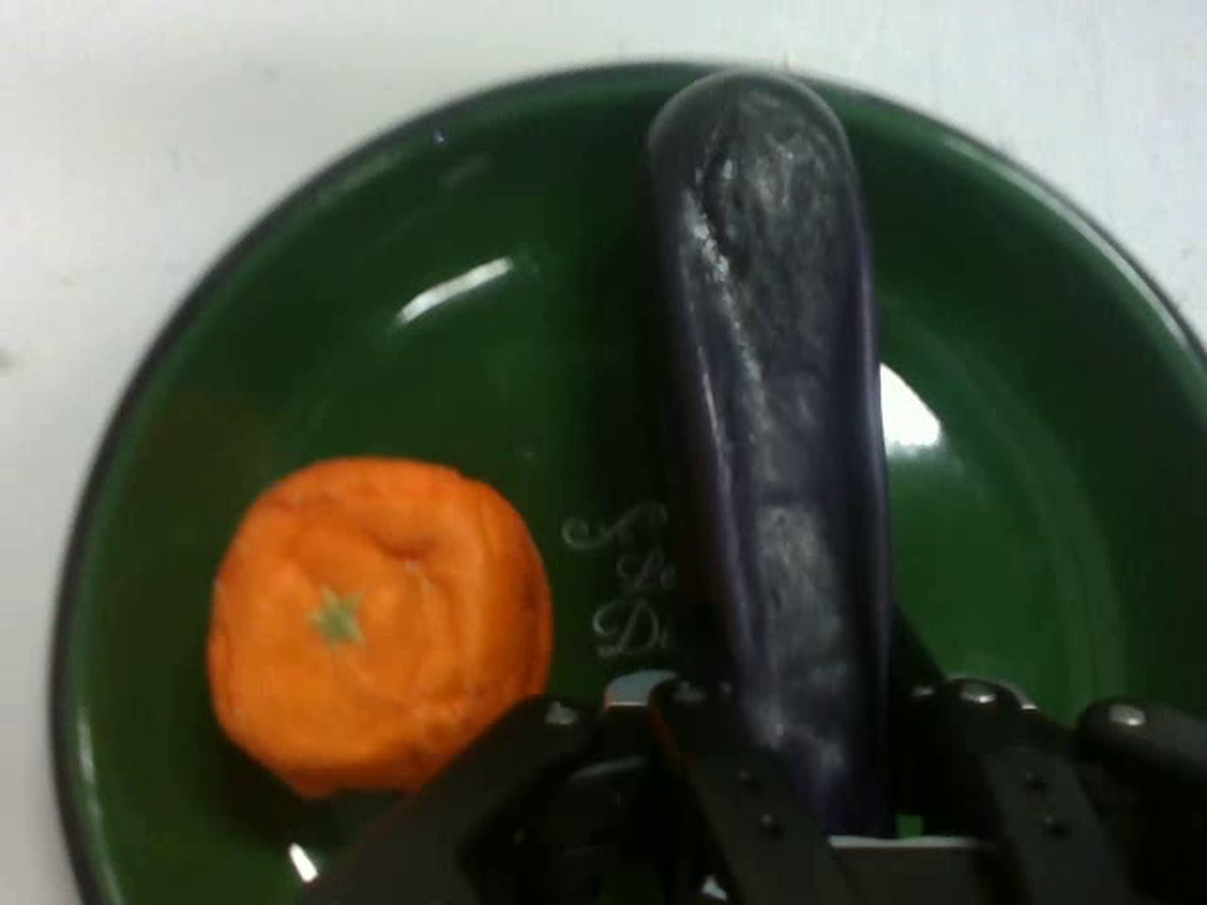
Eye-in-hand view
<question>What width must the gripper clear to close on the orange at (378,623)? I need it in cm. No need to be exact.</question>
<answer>6 centimetres</answer>
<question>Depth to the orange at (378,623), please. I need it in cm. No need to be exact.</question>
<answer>18 centimetres</answer>
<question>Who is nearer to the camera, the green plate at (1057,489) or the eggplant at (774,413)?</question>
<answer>the eggplant</answer>
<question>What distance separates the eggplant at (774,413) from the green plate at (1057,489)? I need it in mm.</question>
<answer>100 millimetres</answer>
